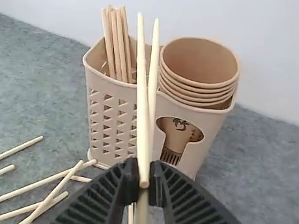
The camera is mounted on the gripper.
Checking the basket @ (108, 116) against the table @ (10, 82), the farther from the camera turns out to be the table.
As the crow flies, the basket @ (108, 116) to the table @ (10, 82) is 232 millimetres.
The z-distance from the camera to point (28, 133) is 406 millimetres.
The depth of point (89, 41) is 554 millimetres.
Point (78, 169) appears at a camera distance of 377 millimetres.
